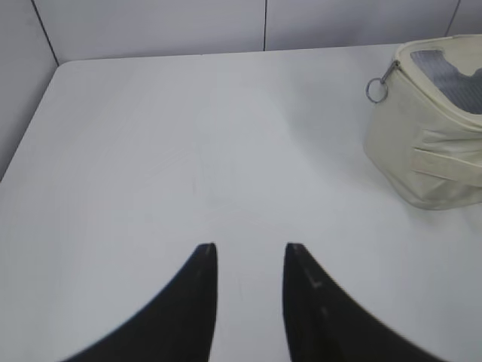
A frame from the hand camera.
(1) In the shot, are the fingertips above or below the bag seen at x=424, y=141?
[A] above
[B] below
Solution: B
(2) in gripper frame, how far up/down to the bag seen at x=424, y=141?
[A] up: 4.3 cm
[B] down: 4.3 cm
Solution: B
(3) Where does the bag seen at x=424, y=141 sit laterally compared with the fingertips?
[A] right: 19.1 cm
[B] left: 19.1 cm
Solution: A
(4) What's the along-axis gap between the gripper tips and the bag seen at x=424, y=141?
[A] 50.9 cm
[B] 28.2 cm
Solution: B
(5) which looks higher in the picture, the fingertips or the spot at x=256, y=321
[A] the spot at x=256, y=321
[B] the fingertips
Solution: B
